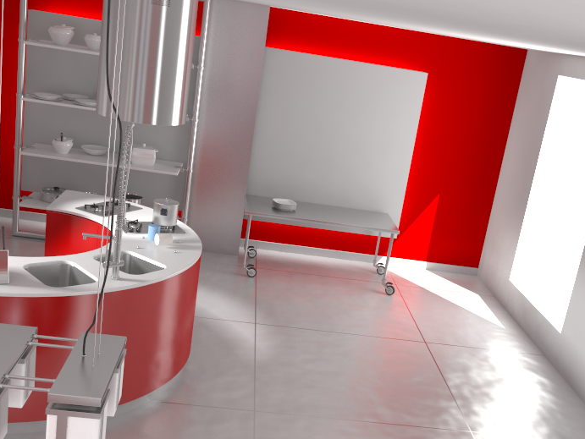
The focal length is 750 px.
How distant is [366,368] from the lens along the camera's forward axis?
229 inches

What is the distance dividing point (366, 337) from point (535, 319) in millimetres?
1707

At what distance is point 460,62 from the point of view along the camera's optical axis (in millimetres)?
8089

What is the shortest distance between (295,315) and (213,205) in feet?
6.04

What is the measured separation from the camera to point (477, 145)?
8.33 m

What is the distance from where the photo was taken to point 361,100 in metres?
7.85

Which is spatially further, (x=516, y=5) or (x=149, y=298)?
(x=149, y=298)

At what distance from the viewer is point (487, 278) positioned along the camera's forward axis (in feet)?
27.4

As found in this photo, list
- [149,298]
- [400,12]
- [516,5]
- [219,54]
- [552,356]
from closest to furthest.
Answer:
[516,5], [400,12], [149,298], [552,356], [219,54]

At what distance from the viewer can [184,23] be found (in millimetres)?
5285

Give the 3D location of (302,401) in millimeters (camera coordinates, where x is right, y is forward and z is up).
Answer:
(70, 5163, -1264)

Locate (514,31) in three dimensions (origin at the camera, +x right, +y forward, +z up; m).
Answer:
(1.03, 3.50, 0.88)

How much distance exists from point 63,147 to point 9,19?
1.51 metres

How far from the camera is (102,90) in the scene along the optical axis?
17.6 feet

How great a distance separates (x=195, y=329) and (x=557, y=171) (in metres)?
3.92

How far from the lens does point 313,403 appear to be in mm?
5162

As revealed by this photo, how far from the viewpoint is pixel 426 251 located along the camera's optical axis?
28.3 ft

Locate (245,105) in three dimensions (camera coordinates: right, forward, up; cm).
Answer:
(-47, 775, 116)

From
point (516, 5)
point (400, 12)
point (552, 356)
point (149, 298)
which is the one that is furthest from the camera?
point (552, 356)

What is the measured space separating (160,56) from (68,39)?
2371 millimetres

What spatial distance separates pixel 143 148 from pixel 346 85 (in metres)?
2.16

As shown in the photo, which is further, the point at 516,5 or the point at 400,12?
the point at 400,12

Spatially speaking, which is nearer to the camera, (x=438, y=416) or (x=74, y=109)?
(x=438, y=416)
